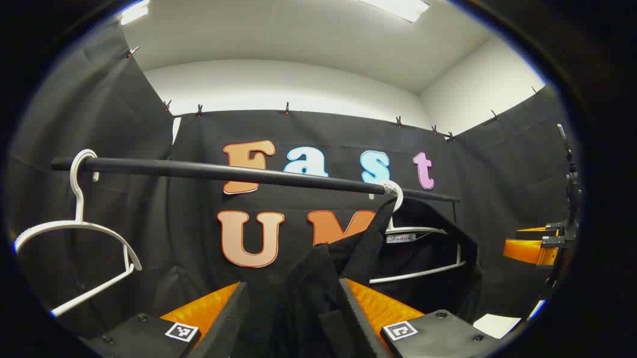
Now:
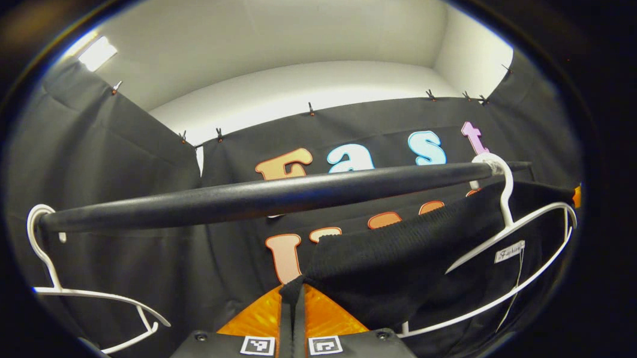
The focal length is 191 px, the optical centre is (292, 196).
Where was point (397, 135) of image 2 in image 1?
[353, 149]
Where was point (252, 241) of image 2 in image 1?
[205, 212]
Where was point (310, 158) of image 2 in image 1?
[273, 150]
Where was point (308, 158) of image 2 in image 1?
[271, 150]
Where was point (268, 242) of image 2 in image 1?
[219, 215]
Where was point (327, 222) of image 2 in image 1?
[274, 208]
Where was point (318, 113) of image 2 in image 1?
[292, 114]
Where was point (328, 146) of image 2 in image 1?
[291, 144]
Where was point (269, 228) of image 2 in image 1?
[223, 203]
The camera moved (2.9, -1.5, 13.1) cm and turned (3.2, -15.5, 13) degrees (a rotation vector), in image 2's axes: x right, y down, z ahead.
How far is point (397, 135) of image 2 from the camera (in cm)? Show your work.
Same point in image 1: (353, 149)
Lens distortion: too large to triangulate
Depth by eye ≈ 82.0 cm
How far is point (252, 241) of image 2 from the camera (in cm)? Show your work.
Same point in image 1: (205, 212)
Lens distortion: too large to triangulate
Depth by eye ≈ 83.4 cm
